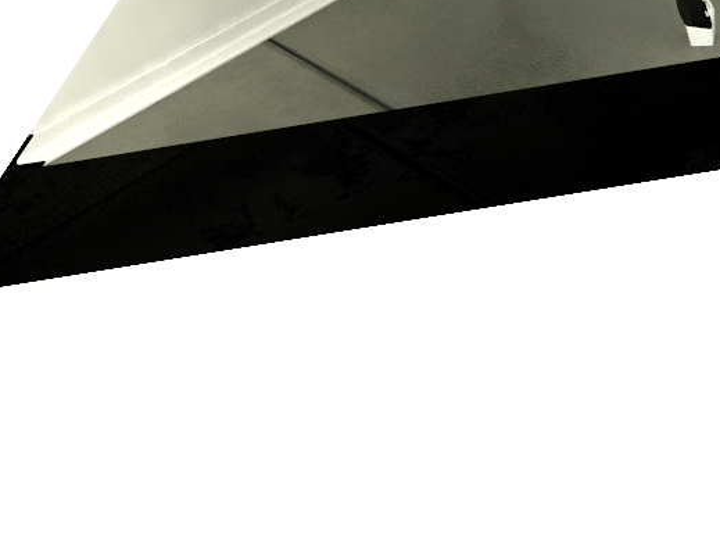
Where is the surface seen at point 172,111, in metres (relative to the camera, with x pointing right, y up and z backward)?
(-0.24, 0.20, -1.56)

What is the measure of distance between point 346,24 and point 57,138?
40 centimetres

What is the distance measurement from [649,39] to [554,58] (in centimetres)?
12

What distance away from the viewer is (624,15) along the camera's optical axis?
5.04ft

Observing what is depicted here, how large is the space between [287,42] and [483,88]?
11.9 inches

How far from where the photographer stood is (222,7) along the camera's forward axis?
1.62 m

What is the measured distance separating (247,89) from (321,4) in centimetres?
20

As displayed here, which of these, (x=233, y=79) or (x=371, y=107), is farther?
(x=233, y=79)

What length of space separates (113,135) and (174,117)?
77 mm

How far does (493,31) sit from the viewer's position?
5.14 feet

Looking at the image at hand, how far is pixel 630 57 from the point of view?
147cm

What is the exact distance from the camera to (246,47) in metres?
1.64

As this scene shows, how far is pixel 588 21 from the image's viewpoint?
154 centimetres

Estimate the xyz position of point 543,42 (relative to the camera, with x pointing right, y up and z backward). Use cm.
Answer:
(23, 29, -153)

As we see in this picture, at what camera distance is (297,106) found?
1.52 m

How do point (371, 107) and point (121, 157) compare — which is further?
point (121, 157)

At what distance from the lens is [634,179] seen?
1457 millimetres

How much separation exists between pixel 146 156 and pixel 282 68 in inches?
8.7

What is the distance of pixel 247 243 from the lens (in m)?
1.51

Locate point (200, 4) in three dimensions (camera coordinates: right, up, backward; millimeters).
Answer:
(-208, 344, -1594)

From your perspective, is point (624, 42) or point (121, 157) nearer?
point (624, 42)
